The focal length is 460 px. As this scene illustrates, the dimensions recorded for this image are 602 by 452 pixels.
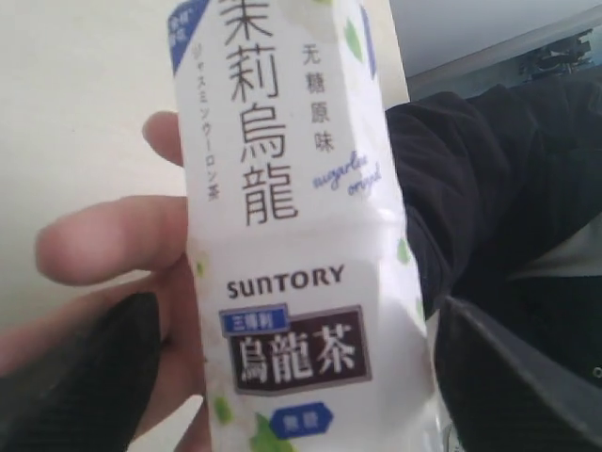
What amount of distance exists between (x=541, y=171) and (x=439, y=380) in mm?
441

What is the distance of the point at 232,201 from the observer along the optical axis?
9.4 centimetres

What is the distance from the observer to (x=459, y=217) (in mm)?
377

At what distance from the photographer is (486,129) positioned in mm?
437

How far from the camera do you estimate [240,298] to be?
9.3cm

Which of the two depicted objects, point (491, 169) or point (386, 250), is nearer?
point (386, 250)

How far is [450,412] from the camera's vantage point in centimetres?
11.2

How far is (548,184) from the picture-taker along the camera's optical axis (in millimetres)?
495

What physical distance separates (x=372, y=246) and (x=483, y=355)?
3.1cm

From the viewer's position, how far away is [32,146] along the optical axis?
0.194m

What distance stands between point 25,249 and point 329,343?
147mm

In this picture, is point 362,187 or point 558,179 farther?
point 558,179

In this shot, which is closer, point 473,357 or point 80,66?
point 473,357

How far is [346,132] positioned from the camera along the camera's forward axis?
0.094 m

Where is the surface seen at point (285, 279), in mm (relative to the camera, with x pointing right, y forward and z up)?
(-3, 91, -15)

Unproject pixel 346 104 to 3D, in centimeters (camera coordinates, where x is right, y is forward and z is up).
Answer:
(1.0, 9.5, 2.1)

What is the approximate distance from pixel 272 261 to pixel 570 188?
0.497 metres

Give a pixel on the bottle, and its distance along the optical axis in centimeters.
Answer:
(301, 244), 9.1 centimeters
